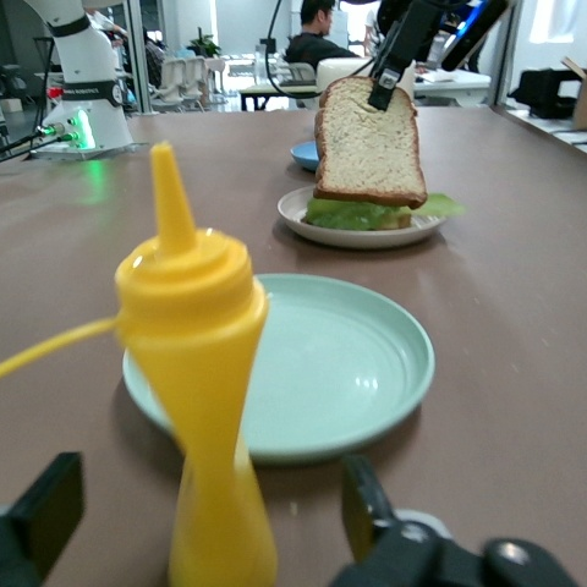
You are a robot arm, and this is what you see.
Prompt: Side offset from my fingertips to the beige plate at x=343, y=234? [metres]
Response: right: 0.112 metres

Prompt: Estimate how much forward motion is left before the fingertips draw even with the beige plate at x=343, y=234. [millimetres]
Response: 337 millimetres

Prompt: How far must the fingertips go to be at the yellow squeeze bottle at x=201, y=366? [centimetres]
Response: 7.2 centimetres

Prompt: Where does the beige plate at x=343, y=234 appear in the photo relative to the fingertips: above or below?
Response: above

